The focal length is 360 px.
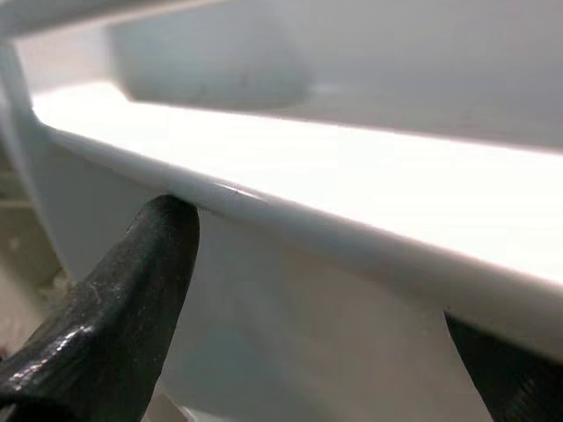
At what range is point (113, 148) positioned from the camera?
0.092 m

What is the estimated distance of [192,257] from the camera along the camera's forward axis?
77mm

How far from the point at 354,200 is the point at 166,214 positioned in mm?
39

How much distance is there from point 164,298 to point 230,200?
0.024 m

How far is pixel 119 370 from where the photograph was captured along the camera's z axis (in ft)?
0.188

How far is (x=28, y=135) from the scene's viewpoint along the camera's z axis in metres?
0.128

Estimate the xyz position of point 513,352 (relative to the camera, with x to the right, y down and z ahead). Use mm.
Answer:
(40, 25, 60)

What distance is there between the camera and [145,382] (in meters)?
0.065

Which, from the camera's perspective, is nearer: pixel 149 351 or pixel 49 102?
pixel 149 351

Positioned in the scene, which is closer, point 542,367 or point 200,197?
point 542,367

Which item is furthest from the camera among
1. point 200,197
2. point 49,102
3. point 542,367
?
point 49,102

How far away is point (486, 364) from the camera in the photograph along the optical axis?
0.218 feet

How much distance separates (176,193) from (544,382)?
0.078 metres

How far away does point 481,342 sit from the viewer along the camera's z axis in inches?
2.60

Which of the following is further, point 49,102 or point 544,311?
point 49,102

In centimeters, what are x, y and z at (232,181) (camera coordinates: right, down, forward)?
(-1.0, -0.5, 7.3)

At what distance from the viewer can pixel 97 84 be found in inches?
5.66

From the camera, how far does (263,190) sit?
69mm

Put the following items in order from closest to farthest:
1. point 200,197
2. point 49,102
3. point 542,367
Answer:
point 542,367, point 200,197, point 49,102

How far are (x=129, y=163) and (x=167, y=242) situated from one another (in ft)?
0.092

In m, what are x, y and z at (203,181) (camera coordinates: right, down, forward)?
(-0.016, -0.006, 0.076)

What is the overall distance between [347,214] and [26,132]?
0.414 feet

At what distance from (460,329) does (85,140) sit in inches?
4.21
